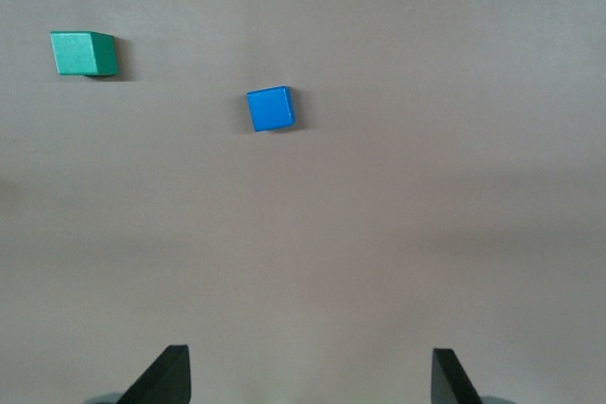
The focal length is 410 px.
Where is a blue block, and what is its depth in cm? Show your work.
Pixel: (272, 113)
Edge pixels: (251, 113), (293, 104)
Size in the image = sqrt((293 - 251)^2 + (113 - 104)^2) = 43 px
True size ≈ 5.4 cm
Distance = focal length * true size / size in the image = 410 * 5.4 / 43 = 51.5 cm
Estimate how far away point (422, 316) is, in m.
0.662
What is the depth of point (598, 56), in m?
0.552
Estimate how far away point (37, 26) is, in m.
0.524
